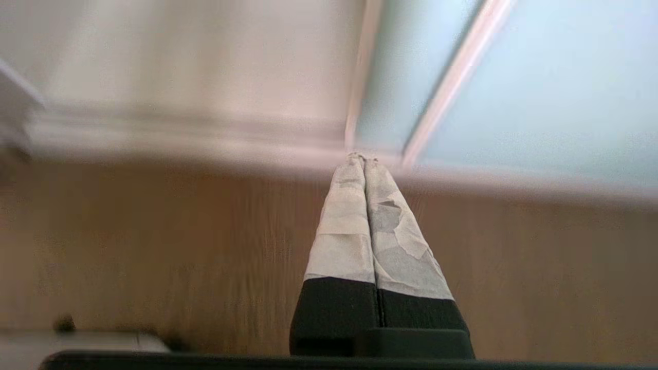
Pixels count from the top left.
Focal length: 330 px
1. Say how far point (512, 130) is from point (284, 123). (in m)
0.547 metres
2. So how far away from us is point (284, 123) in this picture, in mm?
896 millimetres
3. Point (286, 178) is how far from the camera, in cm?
88.8 centimetres
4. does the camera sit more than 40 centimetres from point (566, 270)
Yes
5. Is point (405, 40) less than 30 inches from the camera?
Yes
